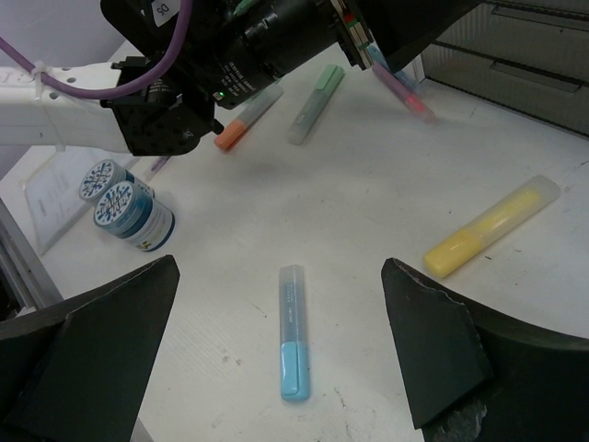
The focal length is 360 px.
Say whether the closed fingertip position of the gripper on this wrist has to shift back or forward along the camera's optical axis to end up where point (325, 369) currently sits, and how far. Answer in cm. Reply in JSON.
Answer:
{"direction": "forward", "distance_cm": 15.0}

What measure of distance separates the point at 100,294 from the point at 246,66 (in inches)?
8.47

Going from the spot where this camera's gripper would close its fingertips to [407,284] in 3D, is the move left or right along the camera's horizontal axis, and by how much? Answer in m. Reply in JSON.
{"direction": "right", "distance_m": 0.044}

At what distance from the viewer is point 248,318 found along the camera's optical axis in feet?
1.159

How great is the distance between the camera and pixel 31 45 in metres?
0.754

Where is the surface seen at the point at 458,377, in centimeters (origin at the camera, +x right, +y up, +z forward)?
(3.8, -3.5, 8.3)

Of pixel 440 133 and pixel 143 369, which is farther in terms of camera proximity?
pixel 440 133

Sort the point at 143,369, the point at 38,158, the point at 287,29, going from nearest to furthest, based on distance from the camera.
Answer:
1. the point at 143,369
2. the point at 287,29
3. the point at 38,158

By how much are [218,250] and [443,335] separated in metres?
0.344

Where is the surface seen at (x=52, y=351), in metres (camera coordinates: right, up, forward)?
(-0.050, -0.026, 0.074)

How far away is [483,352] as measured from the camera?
7.2 centimetres

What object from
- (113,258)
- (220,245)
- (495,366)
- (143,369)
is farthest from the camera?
(113,258)

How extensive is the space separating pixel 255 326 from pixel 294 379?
74mm

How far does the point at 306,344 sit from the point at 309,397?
4.2cm

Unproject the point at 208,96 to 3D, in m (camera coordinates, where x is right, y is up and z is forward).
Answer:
(-0.071, 0.107, 0.296)

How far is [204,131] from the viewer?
0.300m

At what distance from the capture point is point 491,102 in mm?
349

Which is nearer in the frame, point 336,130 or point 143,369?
point 143,369

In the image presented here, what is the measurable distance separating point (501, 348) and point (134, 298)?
0.098 metres

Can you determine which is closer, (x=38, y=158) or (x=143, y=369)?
(x=143, y=369)

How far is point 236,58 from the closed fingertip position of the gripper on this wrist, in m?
0.182

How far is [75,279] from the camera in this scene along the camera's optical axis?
0.501 m

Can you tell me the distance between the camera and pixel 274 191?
0.418 m

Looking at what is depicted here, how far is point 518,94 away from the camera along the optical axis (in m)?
0.312

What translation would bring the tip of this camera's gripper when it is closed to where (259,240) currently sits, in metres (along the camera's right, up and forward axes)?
(-0.033, 0.001, 0.244)

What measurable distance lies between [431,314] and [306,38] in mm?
220

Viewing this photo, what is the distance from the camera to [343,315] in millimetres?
314
